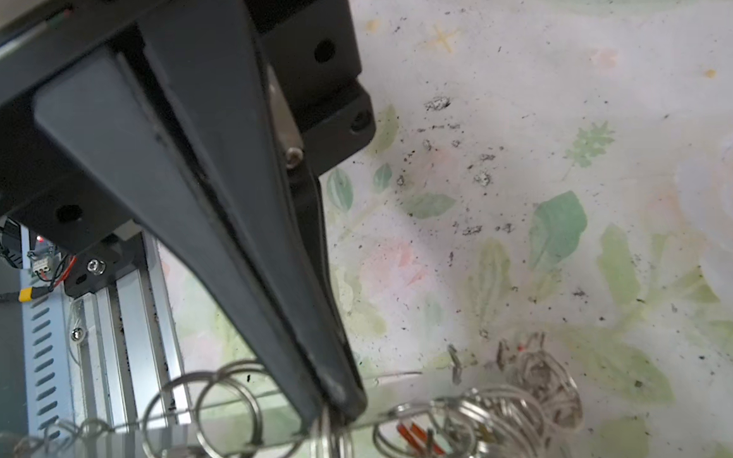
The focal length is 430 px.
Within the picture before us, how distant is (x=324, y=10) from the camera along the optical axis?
0.122 m

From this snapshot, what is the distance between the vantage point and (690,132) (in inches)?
10.96

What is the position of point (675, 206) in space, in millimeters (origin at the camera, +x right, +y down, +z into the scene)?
(180, -11, 261)

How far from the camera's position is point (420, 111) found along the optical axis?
331 mm

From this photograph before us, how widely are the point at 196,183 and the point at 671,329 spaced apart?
0.835 ft

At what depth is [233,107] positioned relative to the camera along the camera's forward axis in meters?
0.084

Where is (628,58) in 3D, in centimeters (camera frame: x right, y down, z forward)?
(17.7, -10.7, 31.0)

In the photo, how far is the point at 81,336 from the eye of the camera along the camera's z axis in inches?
12.30

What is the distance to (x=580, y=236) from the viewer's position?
0.868 ft

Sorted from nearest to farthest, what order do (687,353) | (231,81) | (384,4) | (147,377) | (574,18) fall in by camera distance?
1. (231,81)
2. (687,353)
3. (147,377)
4. (574,18)
5. (384,4)

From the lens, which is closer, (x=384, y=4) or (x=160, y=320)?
(x=160, y=320)

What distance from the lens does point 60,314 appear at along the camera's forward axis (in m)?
0.328

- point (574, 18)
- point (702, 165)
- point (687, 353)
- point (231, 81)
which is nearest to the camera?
point (231, 81)

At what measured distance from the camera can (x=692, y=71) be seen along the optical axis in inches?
11.62

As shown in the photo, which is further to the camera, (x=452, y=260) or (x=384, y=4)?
(x=384, y=4)

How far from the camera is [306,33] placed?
0.123 metres

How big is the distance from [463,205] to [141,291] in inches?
9.83

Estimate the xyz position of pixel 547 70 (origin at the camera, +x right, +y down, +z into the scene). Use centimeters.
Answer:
(12.8, -10.4, 32.1)

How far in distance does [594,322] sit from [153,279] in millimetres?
307

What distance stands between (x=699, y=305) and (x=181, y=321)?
32.3 centimetres

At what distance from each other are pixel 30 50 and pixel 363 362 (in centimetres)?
21.6

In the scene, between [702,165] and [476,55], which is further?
[476,55]

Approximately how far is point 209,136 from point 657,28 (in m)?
0.345
